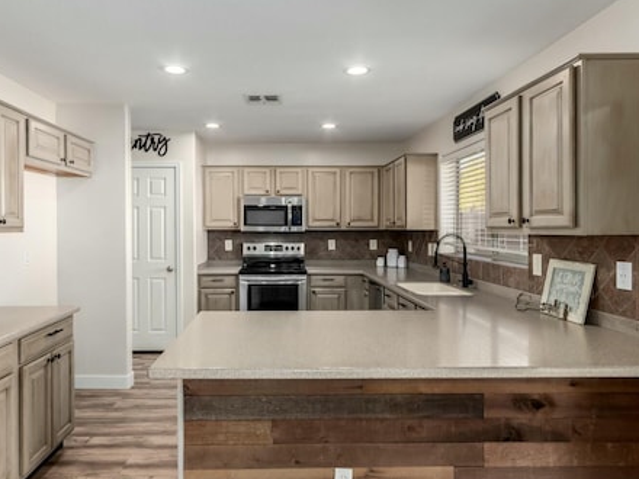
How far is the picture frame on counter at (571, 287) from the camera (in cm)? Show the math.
Edge pixels: (580, 261), (568, 321)
True span ≈ 30.6 cm
Apparent span = sqrt((580 - 568)^2 + (321 - 261)^2) = 61 px
Focal length ≈ 470 px
Distance from the camera = focal length * true span / apparent span = 470 * 30.6 / 61 = 235.8 cm
